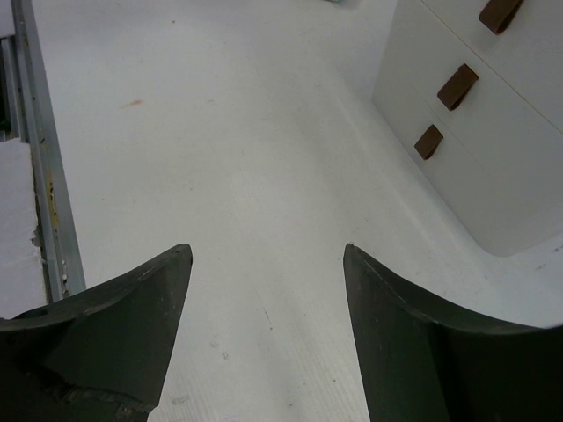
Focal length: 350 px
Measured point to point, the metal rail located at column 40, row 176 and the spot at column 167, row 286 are 40 cm apart.
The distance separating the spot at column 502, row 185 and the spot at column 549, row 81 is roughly 10 cm.
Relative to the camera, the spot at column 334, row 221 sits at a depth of 38 cm.
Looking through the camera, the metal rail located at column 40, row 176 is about 42 cm away.
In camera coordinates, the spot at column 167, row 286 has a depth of 12 cm.
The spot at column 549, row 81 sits 24 cm from the camera.
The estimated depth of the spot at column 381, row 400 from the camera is 10 cm.
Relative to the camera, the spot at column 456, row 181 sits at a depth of 36 cm.
